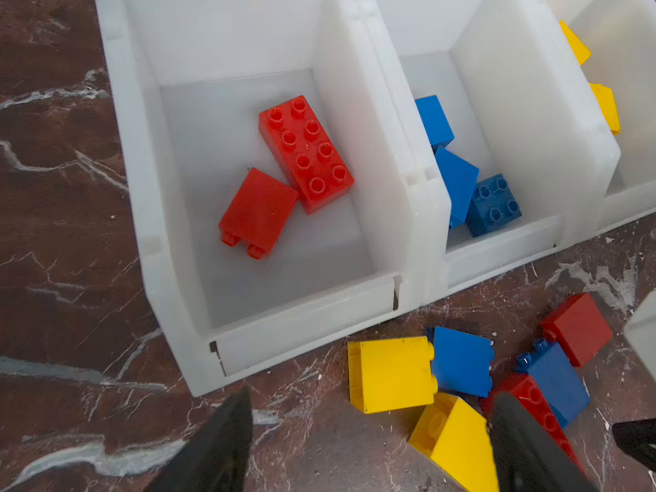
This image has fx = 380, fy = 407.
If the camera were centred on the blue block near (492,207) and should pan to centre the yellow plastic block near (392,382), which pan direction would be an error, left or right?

Right.

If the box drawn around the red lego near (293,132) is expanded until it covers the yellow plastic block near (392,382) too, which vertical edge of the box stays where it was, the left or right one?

Left.

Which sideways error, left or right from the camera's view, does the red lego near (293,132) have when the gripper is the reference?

Left.

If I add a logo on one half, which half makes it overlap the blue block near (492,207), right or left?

Right.

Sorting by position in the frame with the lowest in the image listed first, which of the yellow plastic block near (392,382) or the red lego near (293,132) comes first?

The yellow plastic block.

